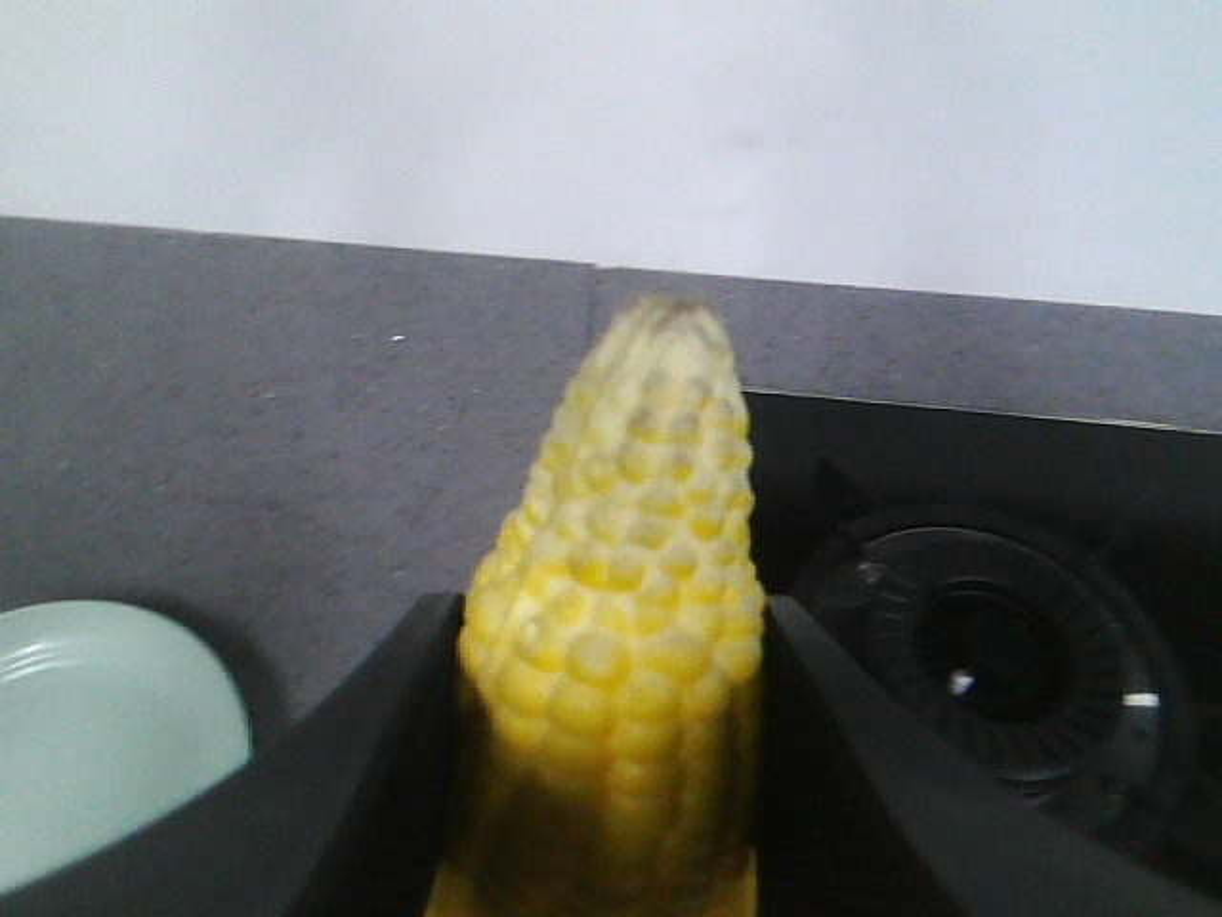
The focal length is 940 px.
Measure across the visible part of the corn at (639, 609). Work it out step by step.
True size ≈ 3.3 cm
Edge pixels: (468, 605), (760, 613)
Size in pixels = √((760 − 468)² + (613 − 605)²) = 292 px
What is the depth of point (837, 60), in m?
0.511
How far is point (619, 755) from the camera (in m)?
0.094
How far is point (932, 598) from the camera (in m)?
0.446
